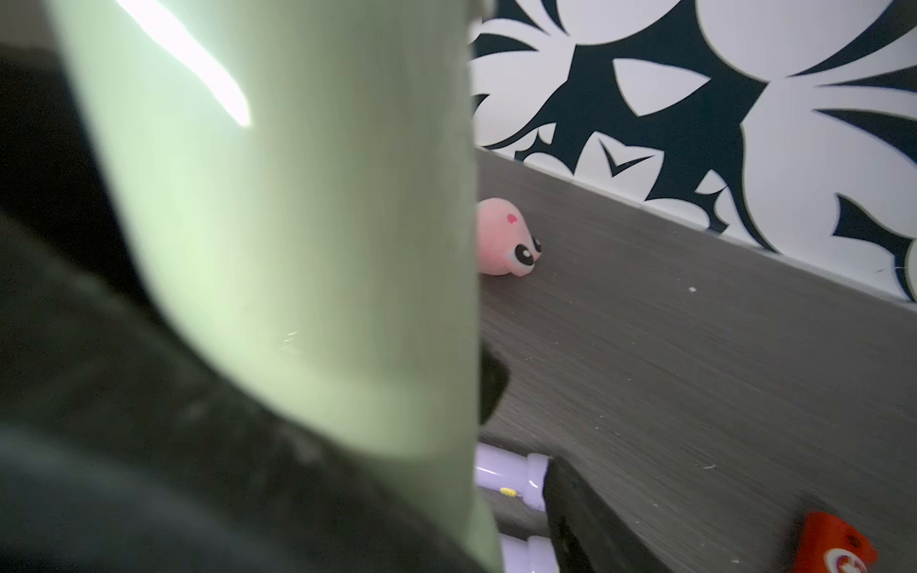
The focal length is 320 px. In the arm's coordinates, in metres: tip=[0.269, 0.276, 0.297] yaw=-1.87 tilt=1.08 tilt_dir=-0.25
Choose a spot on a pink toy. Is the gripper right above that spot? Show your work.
Pink toy: pixel (507, 245)
Where the gripper would land: (471, 515)
Offset right in the picture ≈ 0.060 m
Offset up in the picture ≈ 0.258 m
Picture right, in the arm's axes = (cos(yaw), sin(yaw)) = (cos(-1.87), sin(-1.87)) = (-0.295, -0.956)
Picture up, in the arm's axes = (-sin(yaw), cos(yaw)) = (0.956, -0.295)
Move = offset right × picture right + offset up × picture up = 0.060 × (-0.295, -0.956) + 0.258 × (0.956, -0.295) = (0.229, -0.133) m
Goal = tip + move = (0.269, 0.276) + (0.229, -0.133) = (0.498, 0.143) m
Length of the move = √(0.229² + (-0.133)²) = 0.265 m
Lined up (within 0.02 m)? 0.265 ≥ 0.02, so no
